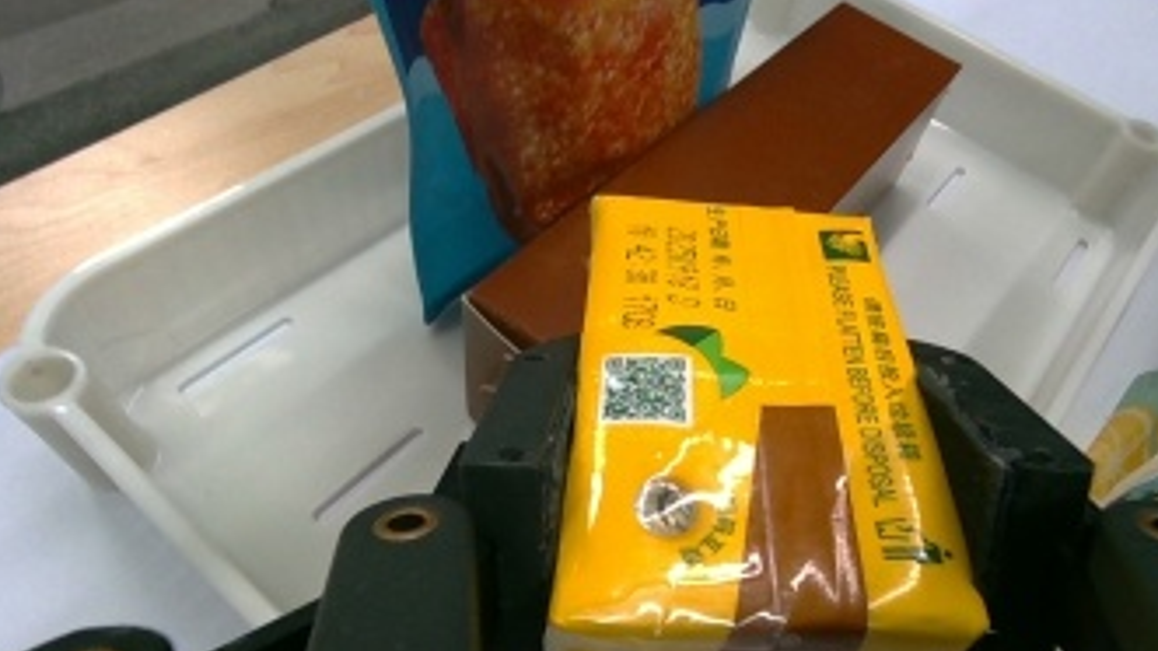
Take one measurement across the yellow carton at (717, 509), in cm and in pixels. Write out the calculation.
True size: about 3.8 cm
Endpoints: (569, 498), (956, 528)
Apparent size = sqrt((956 - 569)^2 + (528 - 498)^2) = 388 px
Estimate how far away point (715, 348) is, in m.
0.089
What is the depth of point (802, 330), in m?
0.093
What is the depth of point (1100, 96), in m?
0.365
